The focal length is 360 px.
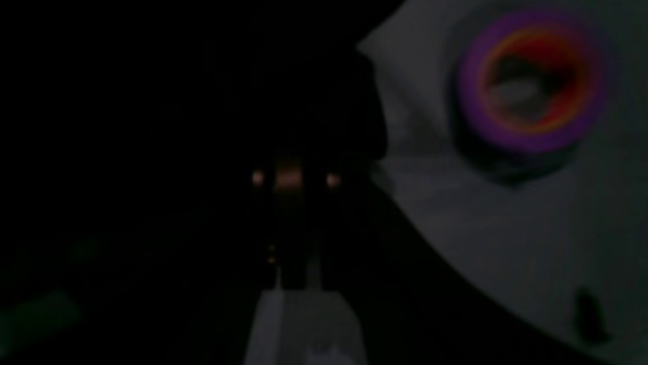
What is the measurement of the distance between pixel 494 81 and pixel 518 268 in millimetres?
73

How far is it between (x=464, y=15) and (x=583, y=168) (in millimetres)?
75

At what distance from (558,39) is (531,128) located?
0.111 ft

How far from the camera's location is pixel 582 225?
0.142 metres

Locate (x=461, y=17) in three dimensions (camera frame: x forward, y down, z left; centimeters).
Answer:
(14.2, -6.5, -5.4)

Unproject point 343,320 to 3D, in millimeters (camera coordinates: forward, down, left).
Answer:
(141, 55, -8)

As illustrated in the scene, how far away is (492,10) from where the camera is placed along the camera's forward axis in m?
0.142

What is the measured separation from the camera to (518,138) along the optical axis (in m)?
0.128

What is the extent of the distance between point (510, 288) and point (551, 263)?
1.8cm

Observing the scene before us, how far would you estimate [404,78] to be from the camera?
5.55 inches

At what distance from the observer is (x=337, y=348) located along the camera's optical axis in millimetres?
141

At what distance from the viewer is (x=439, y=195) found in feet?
0.462

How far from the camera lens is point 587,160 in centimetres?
14.2

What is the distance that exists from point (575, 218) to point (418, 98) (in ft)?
0.250

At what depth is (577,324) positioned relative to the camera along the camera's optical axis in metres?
0.141

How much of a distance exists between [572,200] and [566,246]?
0.060ft

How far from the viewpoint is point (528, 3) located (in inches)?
5.58

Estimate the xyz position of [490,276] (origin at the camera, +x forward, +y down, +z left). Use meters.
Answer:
(0.141, 0.036, -0.064)
